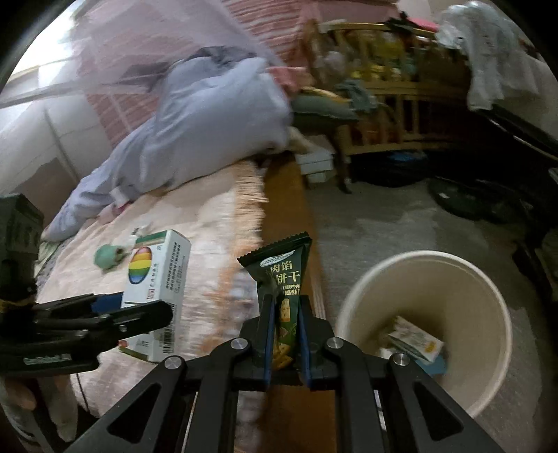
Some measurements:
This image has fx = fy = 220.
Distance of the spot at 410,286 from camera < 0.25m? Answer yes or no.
No.

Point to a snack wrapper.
280,272

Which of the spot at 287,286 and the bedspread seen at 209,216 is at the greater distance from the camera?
The bedspread seen at 209,216.

